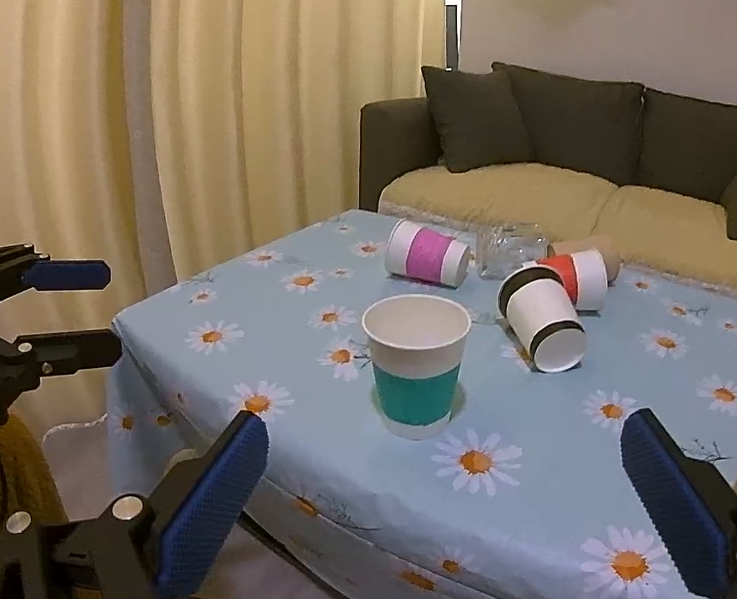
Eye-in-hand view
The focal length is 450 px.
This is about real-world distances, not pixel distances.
* **point-to-point distance the point at column 683, row 465–the point at column 109, row 375:** 61.3 cm
* **the point at column 446, row 119 camera depth:** 116.9 cm
* **estimated 3D distance, the point at column 389, row 247 to the point at column 508, row 421:** 27.9 cm
* **camera-to-point at column 109, row 375 distance:** 51.9 cm
* **d_depth(the point at column 482, row 263, the point at column 683, row 465):** 48.3 cm
* **farther object (the point at column 389, row 247 | the point at column 571, row 57):** the point at column 571, row 57
* **depth at the point at column 508, row 421:** 33.2 cm
